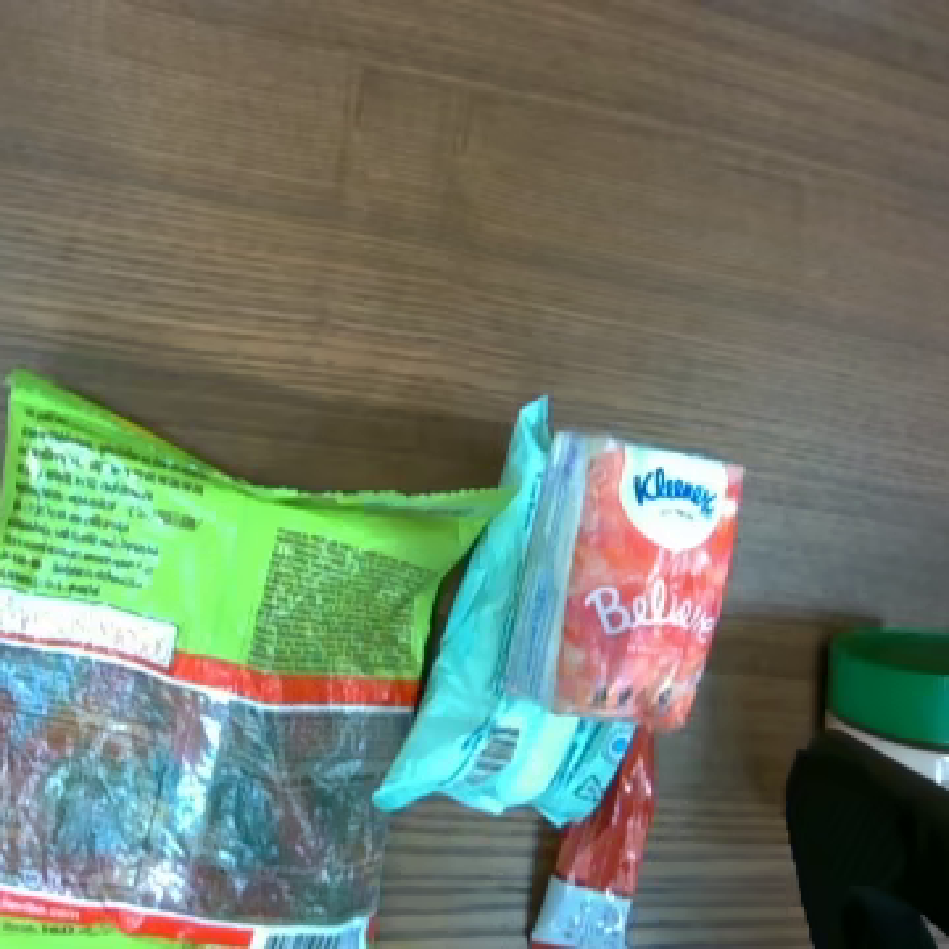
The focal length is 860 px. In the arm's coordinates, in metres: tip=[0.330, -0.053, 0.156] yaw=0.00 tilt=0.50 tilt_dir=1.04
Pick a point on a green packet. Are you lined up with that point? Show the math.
Green packet: pixel (209, 604)
Going straight down, the gripper lands at: (224, 585)
Gap right in the image ≈ -0.004 m
Gap up in the image ≈ -0.006 m
Image right, in the arm's axes = (cos(yaw), sin(yaw)) = (cos(0.00), sin(0.00)) = (1.000, 0.000)
Image up, in the arm's axes = (-sin(yaw), cos(yaw)) = (0.000, 1.000)
Move = gap right * image right + gap up * image up = -0.004 * (1.000, 0.000) + (-0.006) * (0.000, 1.000) = (-0.004, -0.006) m
New position = tip + move = (0.330, -0.053) + (-0.004, -0.006) = (0.326, -0.059) m
Distance to move = sqrt((-0.004)^2 + (-0.006)^2) = 0.007 m
Lined up (within 0.02 m)? 0.007 < 0.02, so yes
